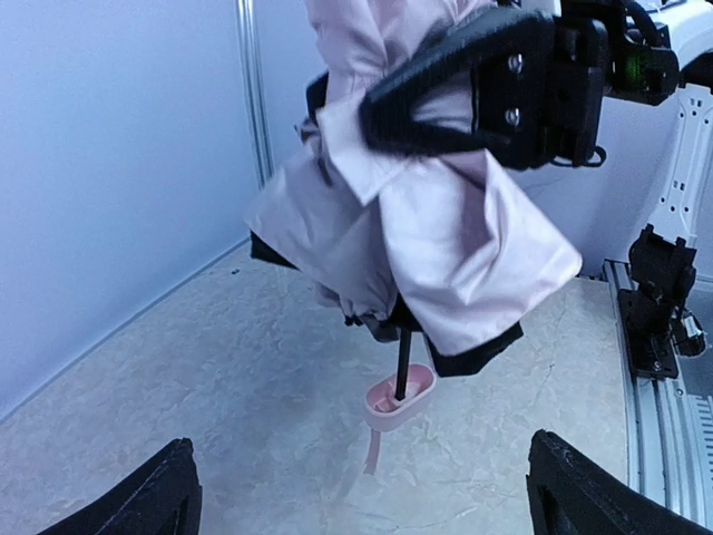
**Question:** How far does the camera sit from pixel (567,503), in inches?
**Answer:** 2.7 in

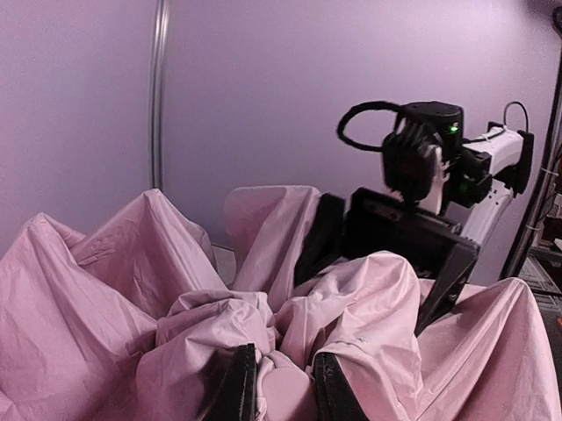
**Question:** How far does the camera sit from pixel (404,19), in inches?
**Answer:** 21.5 in

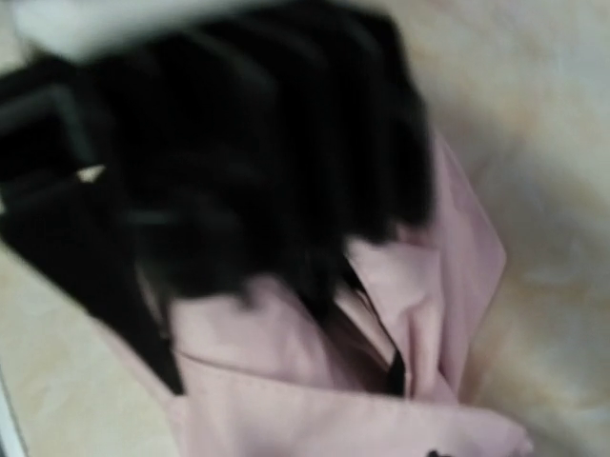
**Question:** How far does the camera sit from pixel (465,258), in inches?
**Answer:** 5.9 in

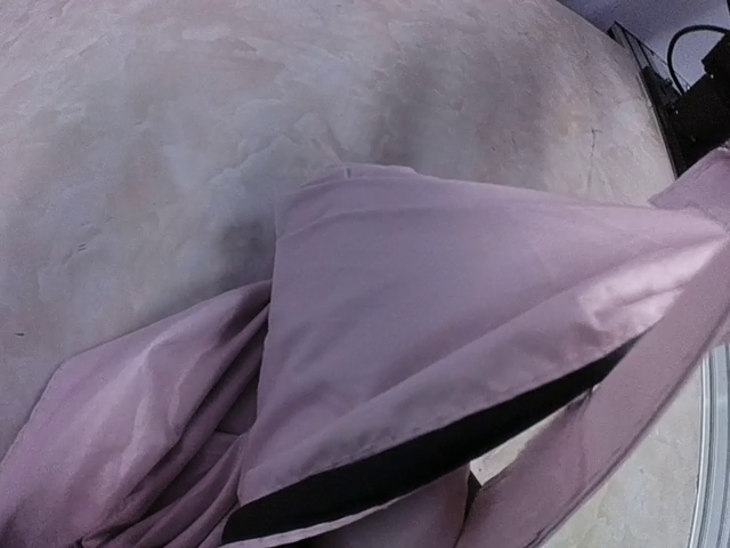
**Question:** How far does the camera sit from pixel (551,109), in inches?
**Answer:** 8.8 in

